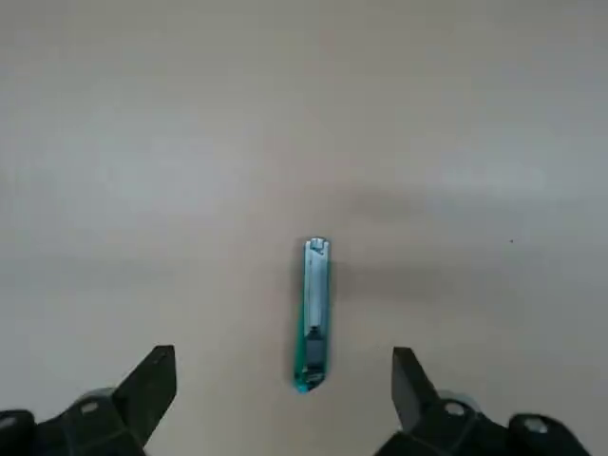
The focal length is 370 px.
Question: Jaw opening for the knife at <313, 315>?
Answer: I'd put it at 3 cm.

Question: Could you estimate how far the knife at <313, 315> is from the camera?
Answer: I'd say 39 cm.

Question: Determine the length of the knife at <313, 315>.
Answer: Roughly 17 cm.

